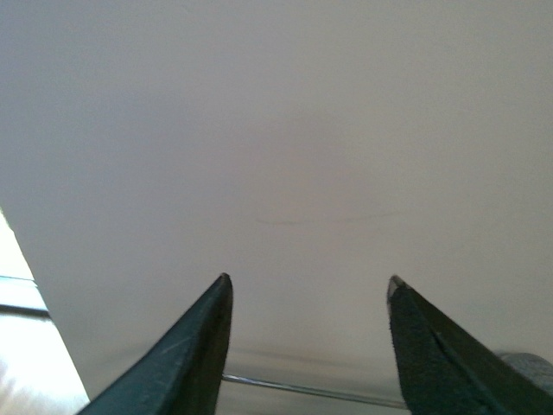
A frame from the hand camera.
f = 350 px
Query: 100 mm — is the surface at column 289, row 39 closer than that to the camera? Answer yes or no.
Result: no
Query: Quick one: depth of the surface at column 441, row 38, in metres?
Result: 0.230 m
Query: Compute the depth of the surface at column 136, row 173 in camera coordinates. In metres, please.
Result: 0.299 m
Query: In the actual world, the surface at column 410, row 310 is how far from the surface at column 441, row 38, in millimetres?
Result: 219 mm
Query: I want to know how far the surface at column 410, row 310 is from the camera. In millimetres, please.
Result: 82 mm
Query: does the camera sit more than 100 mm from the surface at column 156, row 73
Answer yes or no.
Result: yes
